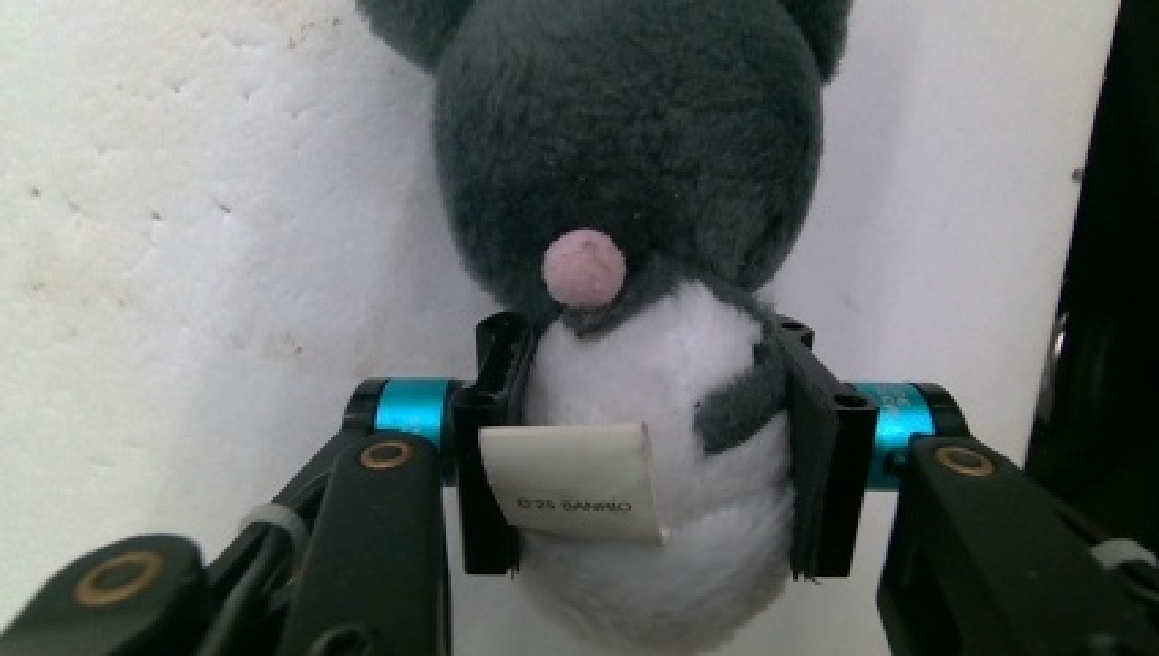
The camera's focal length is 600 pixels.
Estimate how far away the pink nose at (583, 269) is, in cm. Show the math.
Real span: about 1.0 cm
Endpoints: (583, 228), (583, 310)
Span in the image = 310 - 228 = 82 px
Distance from the camera = focal length * real span / span in the image = 600 * 1.0 / 82 = 7.3 cm
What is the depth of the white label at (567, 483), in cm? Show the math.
Real span: about 2.1 cm
Endpoints: (487, 483), (654, 483)
Span in the image = 654 - 487 = 167 px
Distance from the camera = focal length * real span / span in the image = 600 * 2.1 / 167 = 7.5 cm
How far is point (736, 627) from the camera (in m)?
0.081
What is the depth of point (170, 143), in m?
0.125
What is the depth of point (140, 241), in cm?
12.3
